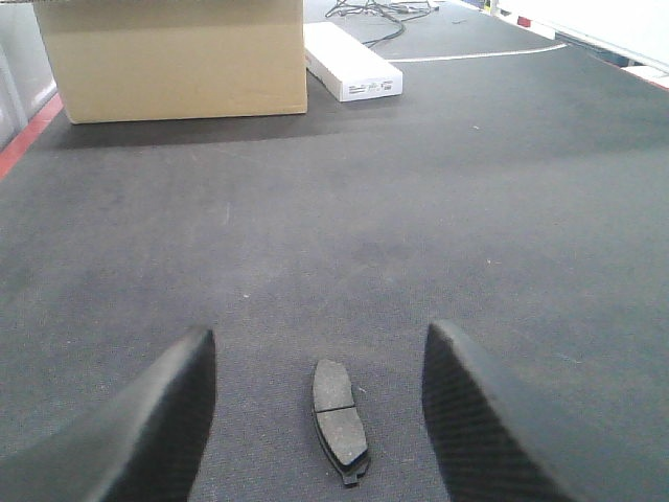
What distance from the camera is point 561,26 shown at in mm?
1497

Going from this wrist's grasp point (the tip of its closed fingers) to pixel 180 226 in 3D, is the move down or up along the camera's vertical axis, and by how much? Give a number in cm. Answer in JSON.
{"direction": "up", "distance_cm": 3.3}

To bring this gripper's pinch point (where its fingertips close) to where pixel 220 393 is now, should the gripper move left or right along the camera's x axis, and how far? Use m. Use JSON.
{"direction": "left", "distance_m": 0.086}

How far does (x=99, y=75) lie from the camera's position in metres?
0.93

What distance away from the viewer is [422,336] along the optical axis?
489 millimetres

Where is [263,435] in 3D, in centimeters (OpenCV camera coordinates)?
(-4.5, 16.0, 40.2)

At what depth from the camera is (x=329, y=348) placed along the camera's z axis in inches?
18.83

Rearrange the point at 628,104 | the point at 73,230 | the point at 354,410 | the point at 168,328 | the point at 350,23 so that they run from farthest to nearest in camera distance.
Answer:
the point at 350,23
the point at 628,104
the point at 73,230
the point at 168,328
the point at 354,410

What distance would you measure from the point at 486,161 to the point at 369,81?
0.35m

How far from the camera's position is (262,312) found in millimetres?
522

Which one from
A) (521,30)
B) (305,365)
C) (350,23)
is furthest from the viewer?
(350,23)

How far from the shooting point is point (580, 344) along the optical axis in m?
0.48

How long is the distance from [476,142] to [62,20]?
28.56 inches

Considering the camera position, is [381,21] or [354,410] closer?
[354,410]

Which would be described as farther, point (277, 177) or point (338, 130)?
point (338, 130)

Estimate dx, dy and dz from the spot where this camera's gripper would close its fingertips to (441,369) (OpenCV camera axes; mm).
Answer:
(24, -1, -13)

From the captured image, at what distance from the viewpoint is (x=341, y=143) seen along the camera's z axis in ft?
2.89

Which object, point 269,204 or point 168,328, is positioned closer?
point 168,328

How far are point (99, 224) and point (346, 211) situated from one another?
32.1cm

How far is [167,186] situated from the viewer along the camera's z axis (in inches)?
29.94

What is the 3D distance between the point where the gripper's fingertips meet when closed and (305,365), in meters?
0.35

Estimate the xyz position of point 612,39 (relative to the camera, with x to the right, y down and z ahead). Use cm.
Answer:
(71.8, -47.0, 129.4)

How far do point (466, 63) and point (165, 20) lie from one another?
29.22 inches

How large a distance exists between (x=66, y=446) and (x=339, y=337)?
1.412ft

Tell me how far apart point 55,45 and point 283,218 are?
21.79 inches

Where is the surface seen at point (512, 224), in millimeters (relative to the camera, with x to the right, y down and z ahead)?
(239, -5, 653)

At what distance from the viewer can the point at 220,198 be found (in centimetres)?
72.9
